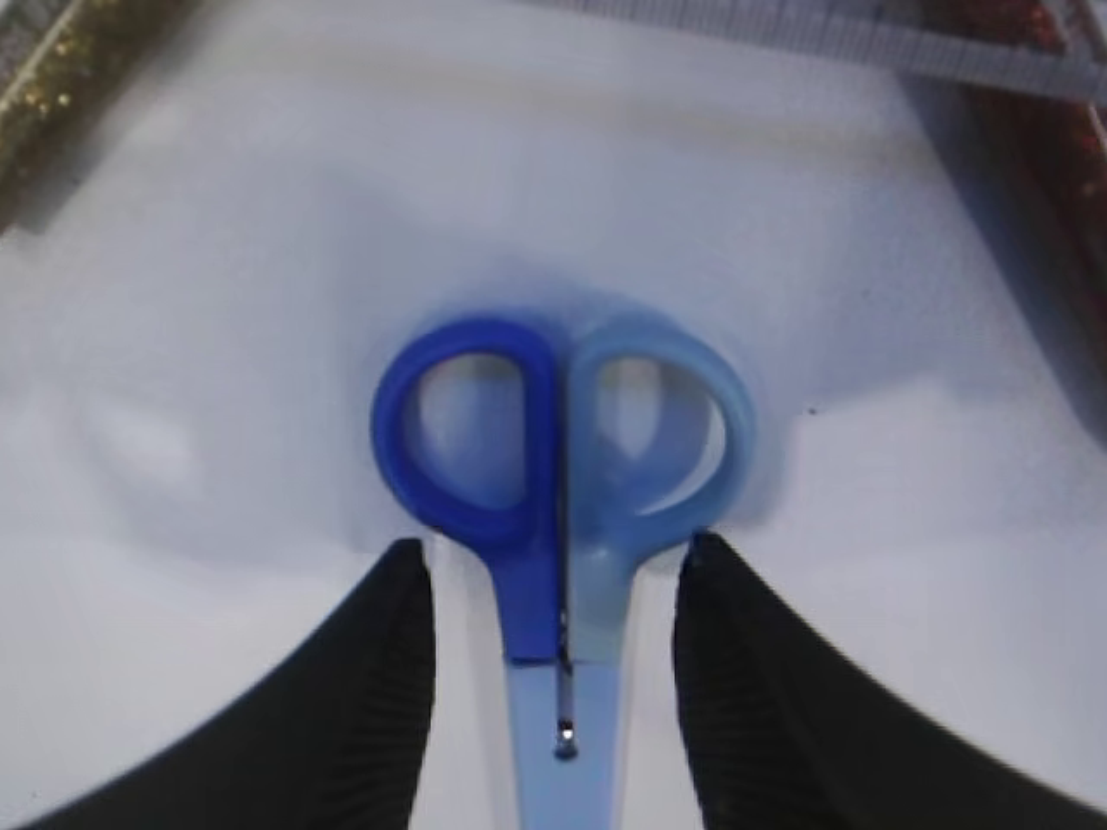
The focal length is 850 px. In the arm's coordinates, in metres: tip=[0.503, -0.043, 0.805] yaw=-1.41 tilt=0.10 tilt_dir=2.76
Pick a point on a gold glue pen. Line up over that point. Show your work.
Gold glue pen: pixel (71, 52)
Going straight down, the gripper lands at: (550, 541)
Error right in the image ≈ -0.053 m
Error up in the image ≈ 0.066 m
Image right, in the arm's axes = (cos(yaw), sin(yaw)) = (cos(-1.41), sin(-1.41)) = (0.160, -0.987)
Image up, in the arm's axes = (-sin(yaw), cos(yaw)) = (0.987, 0.160)
Move = error right × image right + error up × image up = -0.053 × (0.160, -0.987) + 0.066 × (0.987, 0.160) = (0.057, 0.063) m
Target = tip + move = (0.503, -0.043) + (0.057, 0.063) = (0.560, 0.020) m
Distance to move = √(0.057² + 0.063²) = 0.085 m
Already lined up (within 0.02 m)? 0.085 ≥ 0.02, so no
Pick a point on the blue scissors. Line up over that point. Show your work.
Blue scissors: pixel (563, 580)
Going straight down, the gripper lands at: (550, 541)
Error right in the image ≈ 0.002 m
Error up in the image ≈ -0.007 m
Image right, in the arm's axes = (cos(yaw), sin(yaw)) = (cos(-1.41), sin(-1.41)) = (0.160, -0.987)
Image up, in the arm's axes = (-sin(yaw), cos(yaw)) = (0.987, 0.160)
Move = error right × image right + error up × image up = 0.002 × (0.160, -0.987) + (-0.007) × (0.987, 0.160) = (-0.007, -0.003) m
Target = tip + move = (0.503, -0.043) + (-0.007, -0.003) = (0.496, -0.046) m
Distance to move = √((-0.007)² + (-0.003)²) = 0.008 m
Already lined up (within 0.02 m)? 0.008 < 0.02, so yes
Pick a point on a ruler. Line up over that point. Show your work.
Ruler: pixel (867, 33)
Going straight down, the gripper lands at: (550, 541)
Error right in the image ≈ 0.035 m
Error up in the image ≈ 0.068 m
Image right, in the arm's axes = (cos(yaw), sin(yaw)) = (cos(-1.41), sin(-1.41)) = (0.160, -0.987)
Image up, in the arm's axes = (-sin(yaw), cos(yaw)) = (0.987, 0.160)
Move = error right × image right + error up × image up = 0.035 × (0.160, -0.987) + 0.068 × (0.987, 0.160) = (0.073, -0.024) m
Target = tip + move = (0.503, -0.043) + (0.073, -0.024) = (0.576, -0.067) m
Distance to move = √(0.073² + (-0.024)²) = 0.077 m
Already lined up (within 0.02 m)? 0.077 ≥ 0.02, so no
